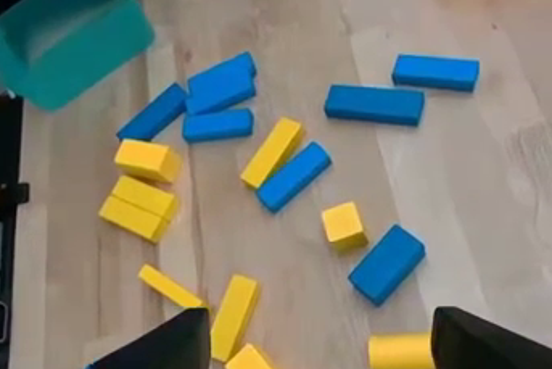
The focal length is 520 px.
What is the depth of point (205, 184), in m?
0.54
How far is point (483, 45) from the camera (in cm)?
49.0
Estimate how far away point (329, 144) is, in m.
0.51
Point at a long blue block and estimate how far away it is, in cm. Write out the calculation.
Pixel: (279, 189)
Edge pixels: (262, 204), (322, 150)
Span in the image = sqrt((322 - 262)^2 + (204 - 150)^2) = 81 px
True span ≈ 7.5 cm
Distance from the camera = focal length * true span / span in the image = 520 * 7.5 / 81 = 48.1 cm
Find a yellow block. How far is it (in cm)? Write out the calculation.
Pixel: (285, 136)
Edge pixels: (250, 186), (296, 121)
Span in the image = sqrt((296 - 250)^2 + (186 - 121)^2) = 80 px
True span ≈ 7.9 cm
Distance from the camera = focal length * true span / span in the image = 520 * 7.9 / 80 = 51.4 cm
